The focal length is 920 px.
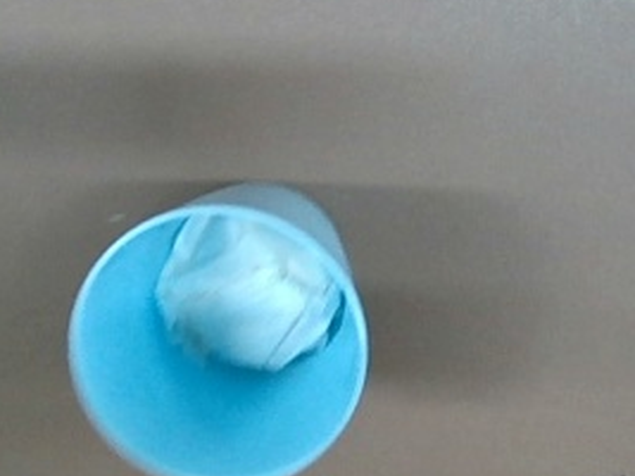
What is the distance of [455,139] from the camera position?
0.30 m

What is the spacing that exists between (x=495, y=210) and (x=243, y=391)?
0.332ft

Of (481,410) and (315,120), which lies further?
(481,410)

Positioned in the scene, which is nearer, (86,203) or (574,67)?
(574,67)

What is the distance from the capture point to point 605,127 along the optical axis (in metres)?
0.30

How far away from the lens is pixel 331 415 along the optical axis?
0.25 m

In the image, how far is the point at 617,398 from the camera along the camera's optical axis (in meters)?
0.32

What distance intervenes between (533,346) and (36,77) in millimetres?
191

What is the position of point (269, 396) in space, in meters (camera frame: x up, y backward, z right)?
(-0.048, -0.290, -0.014)

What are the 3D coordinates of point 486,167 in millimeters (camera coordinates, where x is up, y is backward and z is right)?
(24, -304, 57)

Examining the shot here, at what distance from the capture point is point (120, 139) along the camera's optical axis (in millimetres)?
311

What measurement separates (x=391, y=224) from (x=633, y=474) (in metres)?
0.13

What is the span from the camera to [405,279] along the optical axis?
0.32 meters

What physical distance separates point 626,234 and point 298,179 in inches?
4.42

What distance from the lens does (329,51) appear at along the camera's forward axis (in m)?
0.30

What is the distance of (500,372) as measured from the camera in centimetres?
32.3

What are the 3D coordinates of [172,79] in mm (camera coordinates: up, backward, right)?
(52, -304, -47)

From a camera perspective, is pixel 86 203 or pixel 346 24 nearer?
pixel 346 24

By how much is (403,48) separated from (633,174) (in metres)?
0.09

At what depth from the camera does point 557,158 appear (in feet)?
0.99

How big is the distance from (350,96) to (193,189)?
0.06m
